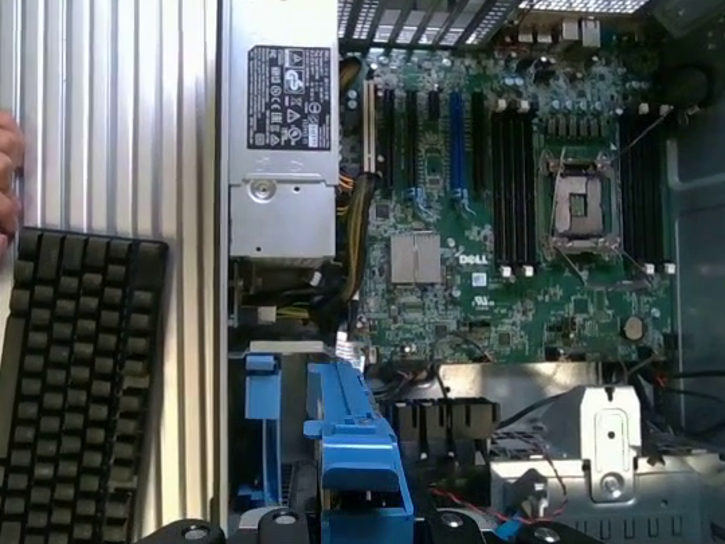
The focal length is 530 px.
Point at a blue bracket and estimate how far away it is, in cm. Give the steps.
Location: (365, 541)
Edges: (320, 481), (402, 471)
Apparent span = √((402 − 320)² + (481 − 471)²) = 83 px
Actual span ≈ 1.7 cm
Distance = focal length × actual span / apparent span = 530 × 1.7 / 83 = 10.9 cm
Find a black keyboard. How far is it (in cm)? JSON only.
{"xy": [79, 355], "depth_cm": 43.3}
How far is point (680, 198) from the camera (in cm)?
48.7
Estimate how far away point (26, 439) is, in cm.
42.9
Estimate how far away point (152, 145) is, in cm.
47.9
